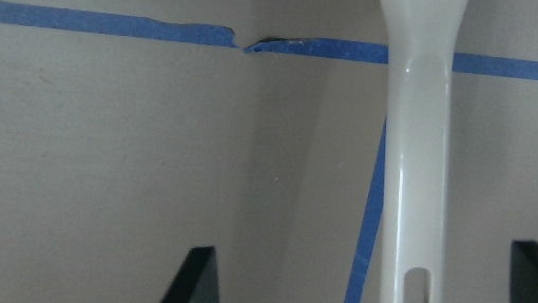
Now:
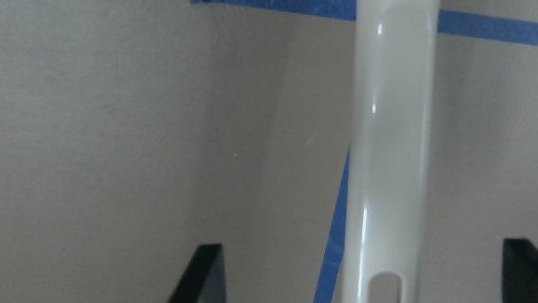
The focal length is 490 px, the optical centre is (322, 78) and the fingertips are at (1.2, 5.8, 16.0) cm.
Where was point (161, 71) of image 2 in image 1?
[217, 109]
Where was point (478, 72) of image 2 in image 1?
[482, 103]
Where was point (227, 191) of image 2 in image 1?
[268, 210]
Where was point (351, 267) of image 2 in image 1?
[388, 263]
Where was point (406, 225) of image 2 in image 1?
[432, 229]
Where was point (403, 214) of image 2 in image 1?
[429, 220]
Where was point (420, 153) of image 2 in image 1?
[441, 172]
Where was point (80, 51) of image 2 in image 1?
[150, 94]
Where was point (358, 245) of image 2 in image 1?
[395, 245]
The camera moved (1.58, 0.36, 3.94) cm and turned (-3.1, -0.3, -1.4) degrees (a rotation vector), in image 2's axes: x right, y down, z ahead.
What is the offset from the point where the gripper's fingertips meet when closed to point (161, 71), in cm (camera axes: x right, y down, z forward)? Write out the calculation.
Same point in image 1: (217, 109)
Lens distortion: small
Without the rotation = (217, 109) rotated by (3.1, 0.3, 1.4) degrees = (219, 80)
Shift in x = 219 - 161 = 58 px
Pixels from centre = 219 - 322 = -103 px
Depth = (focal length * move right - pixels from centre * move ahead) / shift = (490 * 1.58 - (-103) * 3.94) / 58 = (774.2 - (-405.82)) / 58 = 1180.02 / 58 = 20.3 cm
Right of the camera = (x - centre x) * depth / focal length = (161 - 322) * 20.3 / 490 = -6.7 cm
Down from the camera = (y - centre y) * depth / focal length = (71 - 78) * 20.3 / 490 = -0.3 cm
Offset = (right, down, depth) - fingertips = (-6.7, -0.3, 20.3) - (1.2, 5.8, 16.0) = (-7.9, -6.1, 4.3) cm
Is that point where the fingertips would close? no
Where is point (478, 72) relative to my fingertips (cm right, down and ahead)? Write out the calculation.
Same point in image 1: (482, 103)
Lens distortion: small
Without the rotation = (482, 103) rotated by (3.1, 0.3, 1.4) degrees = (484, 80)
Shift in y = 80 - 72 = 8 px, too small to triangulate
Depth by eye: about 21.0 cm
Right of the camera = (x - centre x) * depth / focal length = (478 - 322) * 21.0 / 490 = 6.7 cm
Down from the camera = (y - centre y) * depth / focal length = (72 - 78) * 21.0 / 490 = -0.3 cm
Offset = (right, down, depth) - fingertips = (6.7, -0.3, 21.0) - (1.2, 5.8, 16.0) = (5.5, -6.1, 5.0) cm
Is that point where the fingertips would close? no
